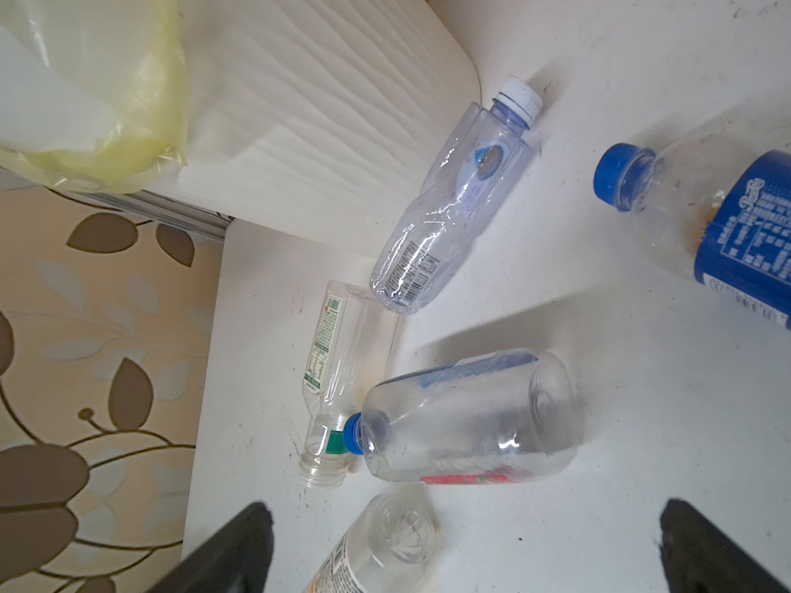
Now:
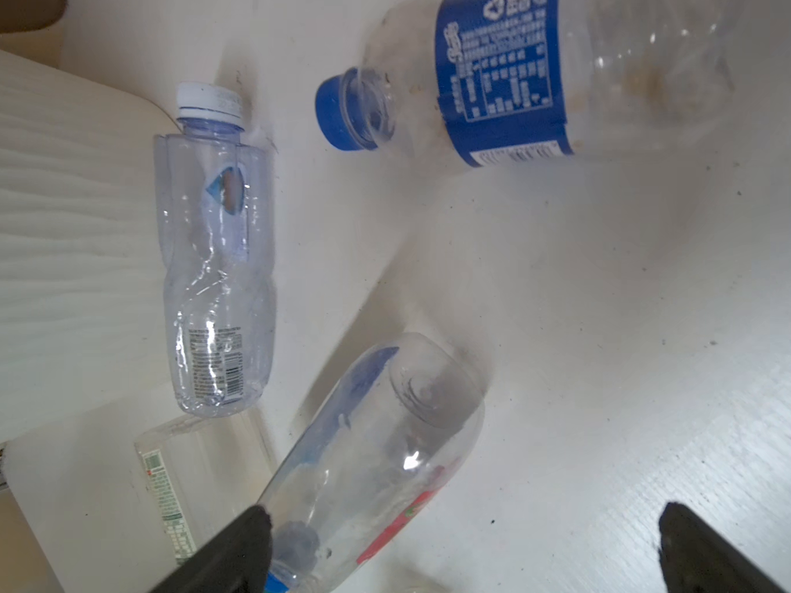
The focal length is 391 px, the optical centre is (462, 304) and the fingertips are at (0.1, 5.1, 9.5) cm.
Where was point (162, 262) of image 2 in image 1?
[422, 184]
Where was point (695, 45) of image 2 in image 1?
out of view
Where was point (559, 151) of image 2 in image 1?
[783, 323]
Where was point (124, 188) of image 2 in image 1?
[430, 121]
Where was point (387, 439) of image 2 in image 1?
[501, 413]
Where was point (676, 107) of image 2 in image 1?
out of view
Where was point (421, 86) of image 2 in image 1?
[701, 204]
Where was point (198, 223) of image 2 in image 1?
[457, 173]
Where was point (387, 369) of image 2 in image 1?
[529, 370]
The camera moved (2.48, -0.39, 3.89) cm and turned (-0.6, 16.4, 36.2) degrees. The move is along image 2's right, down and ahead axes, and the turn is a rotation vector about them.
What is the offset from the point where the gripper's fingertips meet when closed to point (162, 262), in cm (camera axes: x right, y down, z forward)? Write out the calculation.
Same point in image 1: (422, 184)
Lens distortion: small, but non-square pixels can throw off triangulation
Estimated depth ≈ 24.4 cm
Right of the camera = (x − centre x) × depth / focal length = (162 − 462) × 24.4 / 391 = -18.7 cm
Down from the camera = (y − centre y) × depth / focal length = (262 − 304) × 24.4 / 391 = -2.6 cm
Offset = (right, down, depth) − fingertips = (-18.7, -2.6, 24.4) − (0.1, 5.1, 9.5) = (-18.8, -7.7, 14.9) cm
Between the fingers? no
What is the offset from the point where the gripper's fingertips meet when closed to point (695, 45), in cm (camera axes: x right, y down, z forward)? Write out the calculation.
Same point in image 1: out of view, so can't triangulate
Estimated depth ≈ 10.6 cm
Right of the camera ≈ 6.3 cm
Down from the camera ≈ -6.6 cm
Offset = (right, down, depth) − fingertips = (6.3, -6.6, 10.6) − (0.1, 5.1, 9.5) = (6.2, -11.7, 1.1) cm
Between the fingers? no
